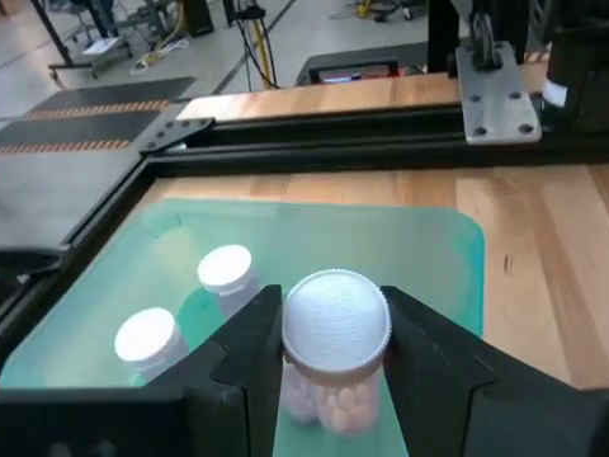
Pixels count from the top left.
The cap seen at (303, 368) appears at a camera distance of 92mm.
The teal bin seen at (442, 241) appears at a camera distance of 192mm.
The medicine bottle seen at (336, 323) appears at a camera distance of 95mm.
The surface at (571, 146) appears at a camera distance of 287mm.
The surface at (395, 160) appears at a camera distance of 325mm.
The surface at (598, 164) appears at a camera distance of 290mm.
